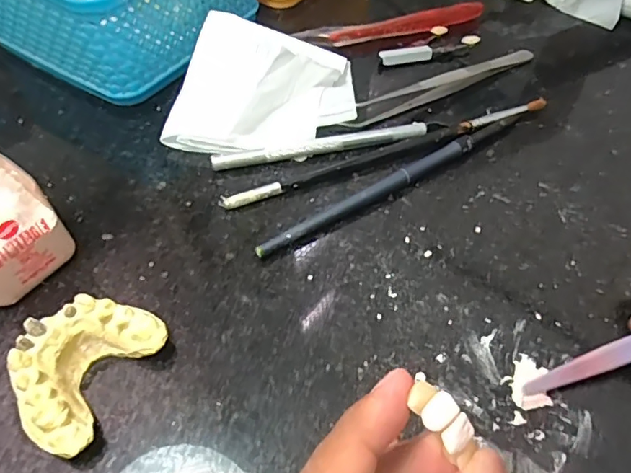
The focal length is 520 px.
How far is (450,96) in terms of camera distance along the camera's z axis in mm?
306

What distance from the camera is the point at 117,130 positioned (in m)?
0.291

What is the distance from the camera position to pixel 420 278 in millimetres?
232

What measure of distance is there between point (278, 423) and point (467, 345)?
82 mm

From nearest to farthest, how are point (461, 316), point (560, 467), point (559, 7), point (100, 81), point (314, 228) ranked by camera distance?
point (560, 467) → point (461, 316) → point (314, 228) → point (100, 81) → point (559, 7)

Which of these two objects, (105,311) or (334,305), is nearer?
(105,311)

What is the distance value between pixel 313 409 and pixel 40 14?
0.243m

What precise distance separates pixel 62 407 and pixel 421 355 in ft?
0.435

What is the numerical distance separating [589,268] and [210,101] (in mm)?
211

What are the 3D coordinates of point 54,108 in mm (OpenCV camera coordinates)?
(-146, -72, 301)

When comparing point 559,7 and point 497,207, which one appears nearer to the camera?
point 497,207

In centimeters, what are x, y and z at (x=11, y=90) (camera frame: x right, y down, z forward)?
(-17.5, -8.4, 31.2)

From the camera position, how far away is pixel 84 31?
267 mm

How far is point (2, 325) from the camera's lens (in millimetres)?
221

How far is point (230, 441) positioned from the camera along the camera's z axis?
192mm

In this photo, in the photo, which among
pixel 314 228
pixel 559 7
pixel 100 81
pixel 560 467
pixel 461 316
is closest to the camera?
pixel 560 467

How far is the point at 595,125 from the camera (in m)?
0.291

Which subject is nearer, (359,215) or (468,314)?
(468,314)

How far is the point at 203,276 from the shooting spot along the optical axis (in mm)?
233

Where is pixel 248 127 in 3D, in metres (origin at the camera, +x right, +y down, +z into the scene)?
(-0.035, -0.057, 0.278)

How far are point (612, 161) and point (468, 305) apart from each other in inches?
5.05

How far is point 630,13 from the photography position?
1.278 feet

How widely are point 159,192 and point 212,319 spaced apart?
3.06 inches
